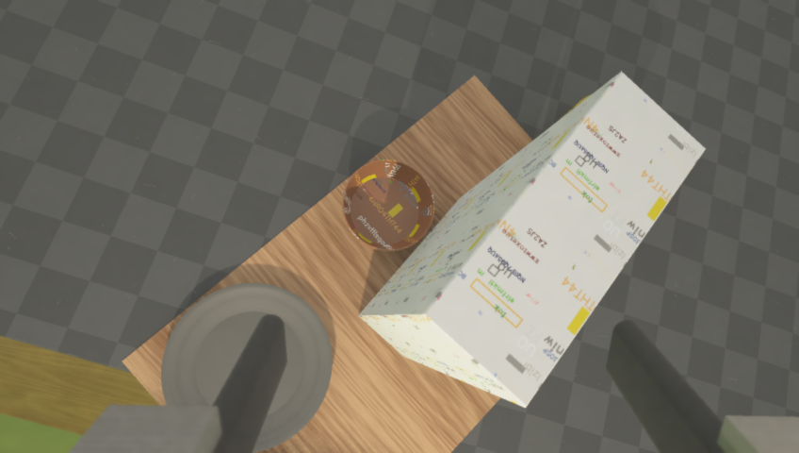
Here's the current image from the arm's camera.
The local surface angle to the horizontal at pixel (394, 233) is 0 deg.
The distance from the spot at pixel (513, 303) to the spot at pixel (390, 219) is 0.264 m.
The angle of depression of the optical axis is 75 deg.
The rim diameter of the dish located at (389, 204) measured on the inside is 0.084 m.
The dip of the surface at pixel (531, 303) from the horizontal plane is 0 deg.
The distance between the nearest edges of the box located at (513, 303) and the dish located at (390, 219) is 0.005 m.
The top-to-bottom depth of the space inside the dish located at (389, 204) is 0.025 m.
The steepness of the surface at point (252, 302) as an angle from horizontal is 18 deg.
